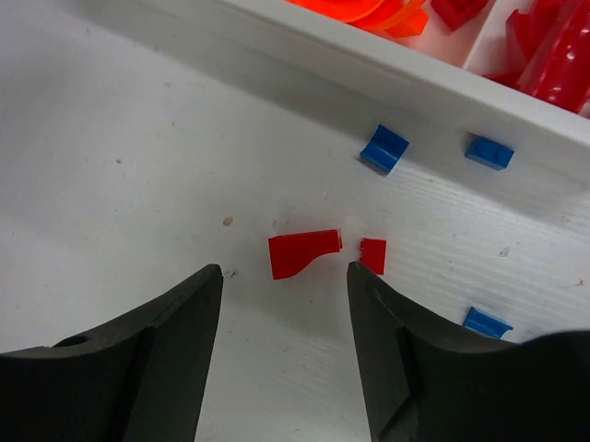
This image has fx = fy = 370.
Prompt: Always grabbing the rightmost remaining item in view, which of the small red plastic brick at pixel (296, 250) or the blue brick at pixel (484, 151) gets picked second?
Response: the small red plastic brick

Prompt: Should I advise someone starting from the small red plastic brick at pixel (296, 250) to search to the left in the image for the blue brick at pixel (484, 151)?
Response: no

